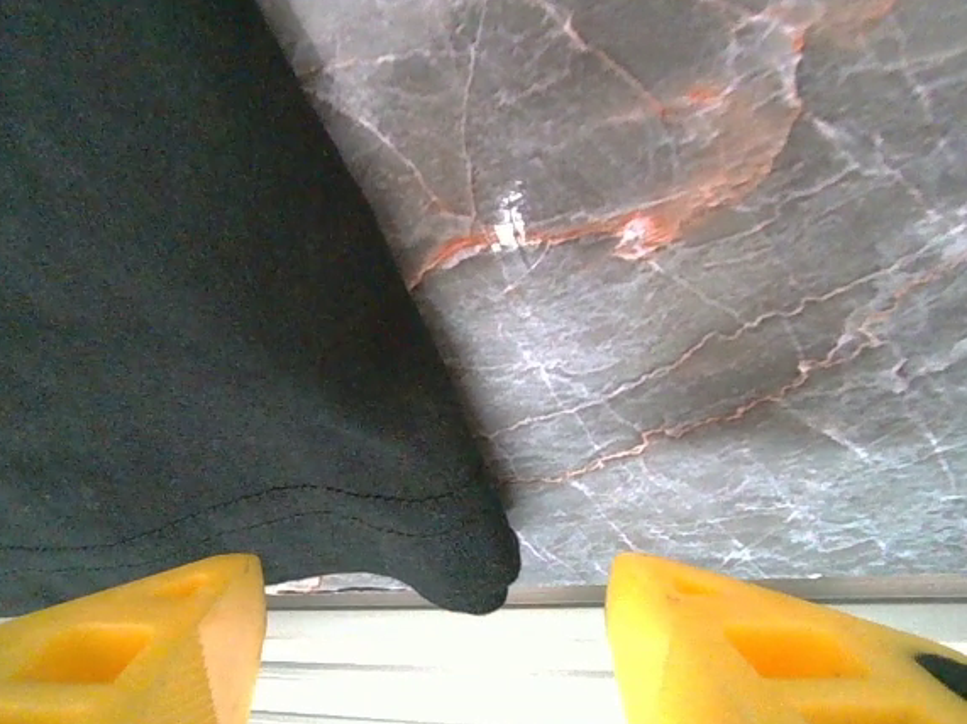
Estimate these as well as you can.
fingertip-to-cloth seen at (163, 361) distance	5.8 cm.
